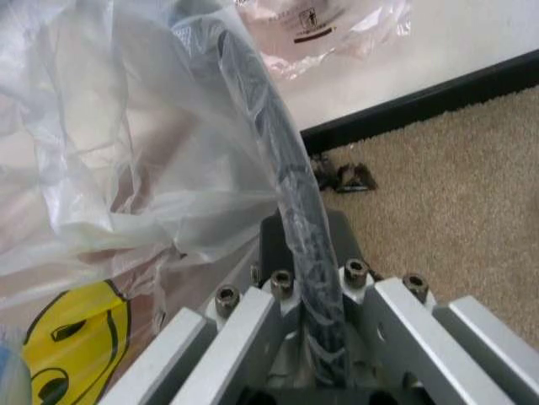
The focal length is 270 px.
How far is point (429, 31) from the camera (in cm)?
35.4
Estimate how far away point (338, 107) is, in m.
0.438
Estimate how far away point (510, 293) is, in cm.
33.4
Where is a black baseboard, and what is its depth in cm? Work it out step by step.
Location: (517, 73)
Opposite edges: (419, 91), (428, 117)
Size in the image = sqrt((428 - 419)^2 + (117 - 91)^2) = 28 px
Actual size: about 4.3 cm
Distance = focal length * actual size / size in the image = 270 * 4.3 / 28 = 41.5 cm
